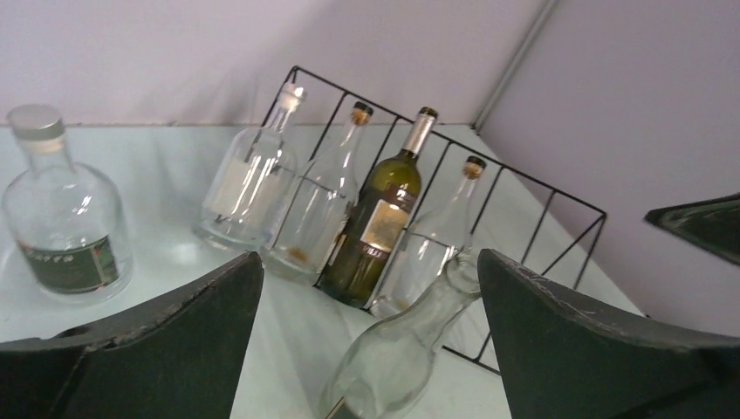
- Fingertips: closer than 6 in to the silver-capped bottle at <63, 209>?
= nope
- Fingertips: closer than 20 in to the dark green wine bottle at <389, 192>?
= yep
